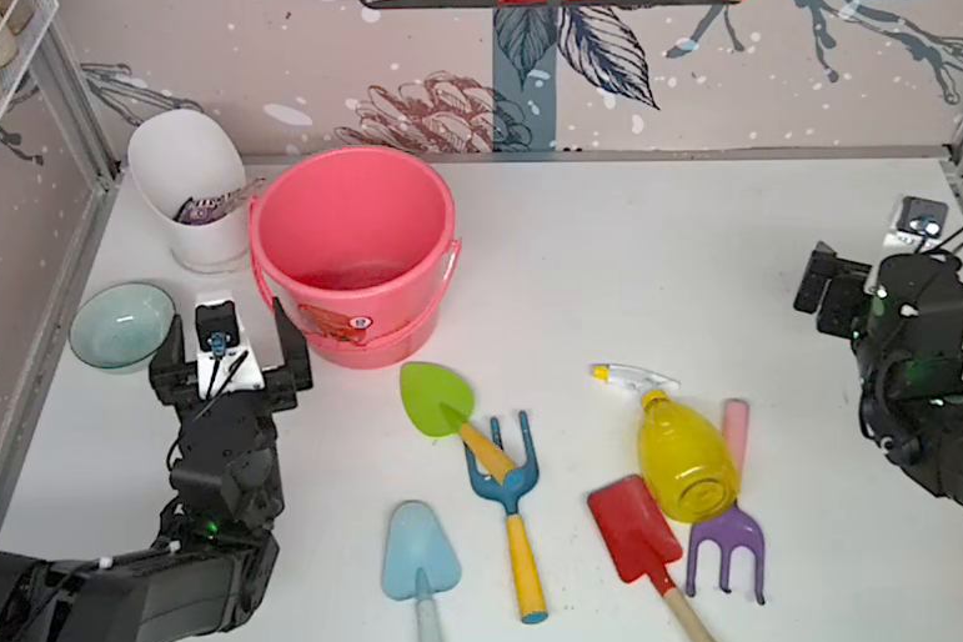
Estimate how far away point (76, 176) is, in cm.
124.5
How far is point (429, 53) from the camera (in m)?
1.170
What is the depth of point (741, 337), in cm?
106.8
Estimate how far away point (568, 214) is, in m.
1.275
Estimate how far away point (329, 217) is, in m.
0.971
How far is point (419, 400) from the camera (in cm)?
100.2
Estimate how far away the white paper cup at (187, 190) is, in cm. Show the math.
True span ≈ 19.9 cm
Edges: (187, 109), (187, 272)
Span in pixels = 272 − 109 = 163 px
Focal length ≈ 910 px
Depth = focal length × true span ÷ span in pixels = 910 × 19.9 ÷ 163 = 111.1 cm
